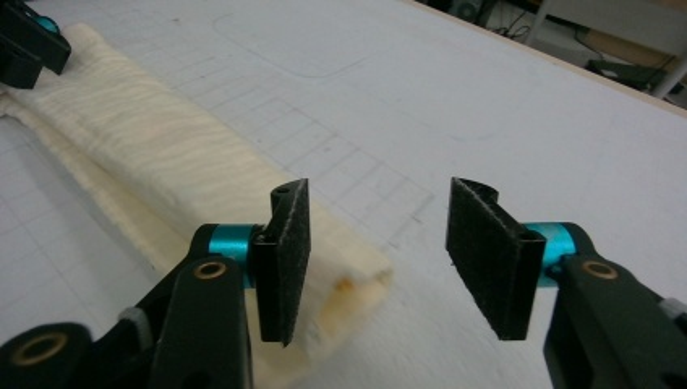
Tell me: the point at (271, 17) or the point at (240, 161), which is nearer the camera?
a. the point at (271, 17) b. the point at (240, 161)
b. the point at (240, 161)
Give the depth of the cloth located at (145, 138) relative to the camera.
a. 13.1 centimetres b. 8.8 centimetres c. 19.5 centimetres
c. 19.5 centimetres
Judging by depth only, is the point at (101, 287) nearer to the viewer than the point at (520, 201)?
a. Yes b. No
a. Yes
how about the point at (344, 341), is it farther than 37 centimetres from the camera
a. No b. Yes
a. No
